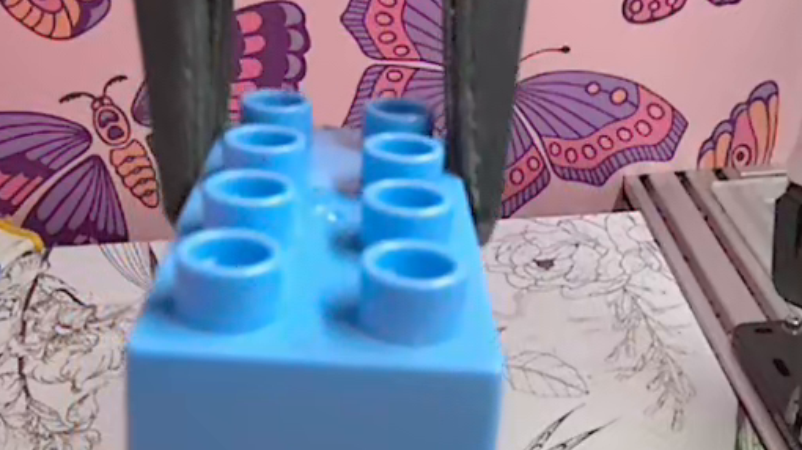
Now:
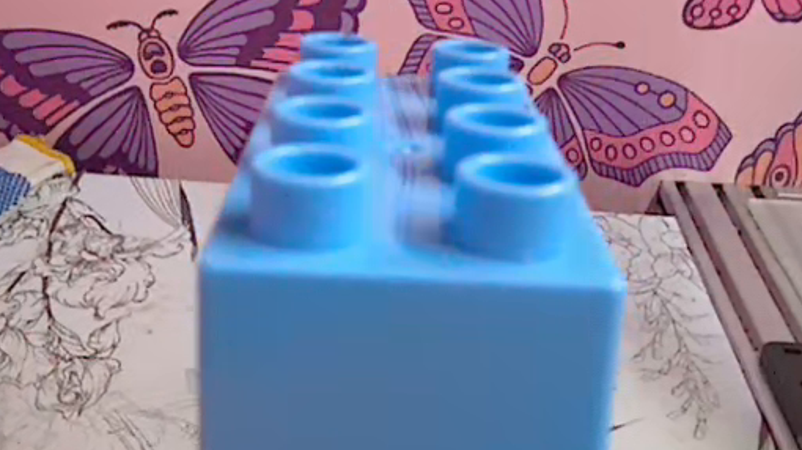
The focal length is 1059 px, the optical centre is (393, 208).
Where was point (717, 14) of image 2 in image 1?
[656, 7]
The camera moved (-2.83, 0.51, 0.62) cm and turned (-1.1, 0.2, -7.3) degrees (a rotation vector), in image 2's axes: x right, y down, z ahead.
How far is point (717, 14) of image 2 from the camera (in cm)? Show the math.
Match in image 1: (656, 7)
Lens distortion: small, but non-square pixels can throw off triangulation
Estimated depth ≈ 76.7 cm
